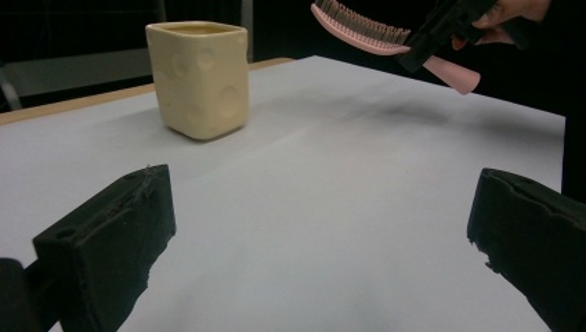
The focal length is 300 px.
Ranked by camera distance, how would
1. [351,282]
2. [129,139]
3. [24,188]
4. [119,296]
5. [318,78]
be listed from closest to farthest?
[119,296], [351,282], [24,188], [129,139], [318,78]

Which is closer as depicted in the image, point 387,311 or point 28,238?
point 387,311

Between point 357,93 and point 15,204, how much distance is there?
0.45 meters

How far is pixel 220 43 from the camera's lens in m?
0.29

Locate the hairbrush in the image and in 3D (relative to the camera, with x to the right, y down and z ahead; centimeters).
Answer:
[358, 26], at (7.8, -16.6, 35.7)

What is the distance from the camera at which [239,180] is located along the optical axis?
0.27 m

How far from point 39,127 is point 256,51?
1.34m

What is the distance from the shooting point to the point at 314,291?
0.18m

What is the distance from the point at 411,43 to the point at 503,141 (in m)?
0.18

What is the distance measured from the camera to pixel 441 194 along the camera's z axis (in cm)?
27.8

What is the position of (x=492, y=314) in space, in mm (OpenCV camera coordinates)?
(119, 88, 177)

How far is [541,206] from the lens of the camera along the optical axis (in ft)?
0.22

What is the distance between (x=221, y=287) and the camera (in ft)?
0.59

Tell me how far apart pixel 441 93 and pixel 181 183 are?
48.2cm

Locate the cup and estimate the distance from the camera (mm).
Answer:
(198, 78), 285 mm

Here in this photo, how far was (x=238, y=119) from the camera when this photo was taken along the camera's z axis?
348 mm

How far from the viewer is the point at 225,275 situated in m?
0.19

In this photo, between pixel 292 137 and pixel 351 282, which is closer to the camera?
pixel 351 282

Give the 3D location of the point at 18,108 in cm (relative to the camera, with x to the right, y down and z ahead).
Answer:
(-122.1, -25.7, 132.6)
